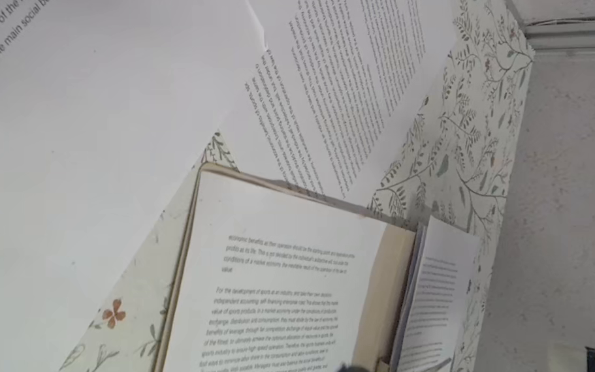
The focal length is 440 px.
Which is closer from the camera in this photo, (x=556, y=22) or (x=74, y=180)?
(x=74, y=180)

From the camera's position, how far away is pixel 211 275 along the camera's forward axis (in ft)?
0.778

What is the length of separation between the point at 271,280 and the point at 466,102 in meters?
0.354

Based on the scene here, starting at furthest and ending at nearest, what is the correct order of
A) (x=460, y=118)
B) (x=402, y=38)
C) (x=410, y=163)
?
(x=460, y=118) → (x=410, y=163) → (x=402, y=38)

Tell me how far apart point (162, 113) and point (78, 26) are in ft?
0.179

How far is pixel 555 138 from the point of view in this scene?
803 mm

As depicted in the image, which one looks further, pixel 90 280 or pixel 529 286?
pixel 529 286

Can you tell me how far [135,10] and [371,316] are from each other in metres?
0.327

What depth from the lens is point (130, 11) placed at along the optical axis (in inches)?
6.54

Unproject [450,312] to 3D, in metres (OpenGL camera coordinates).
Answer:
(0.159, -0.132, -0.611)

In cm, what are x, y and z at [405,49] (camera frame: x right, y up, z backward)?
(8.1, 10.6, -40.2)

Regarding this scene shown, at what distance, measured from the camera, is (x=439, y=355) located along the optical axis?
60.7cm

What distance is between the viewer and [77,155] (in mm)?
156

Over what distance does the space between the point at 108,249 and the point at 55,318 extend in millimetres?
34

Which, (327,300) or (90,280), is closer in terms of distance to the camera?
(90,280)

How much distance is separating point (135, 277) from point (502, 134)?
1.995ft

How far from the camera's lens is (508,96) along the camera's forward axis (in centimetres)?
69.3

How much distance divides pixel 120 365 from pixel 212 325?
0.061 meters

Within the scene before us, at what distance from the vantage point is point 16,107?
131 millimetres

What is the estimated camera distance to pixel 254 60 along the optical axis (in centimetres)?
24.0

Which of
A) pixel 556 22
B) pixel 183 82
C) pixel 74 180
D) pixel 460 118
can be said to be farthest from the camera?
pixel 556 22

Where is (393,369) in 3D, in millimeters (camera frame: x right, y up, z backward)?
(77, -155, -472)

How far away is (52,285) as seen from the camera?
0.156 meters
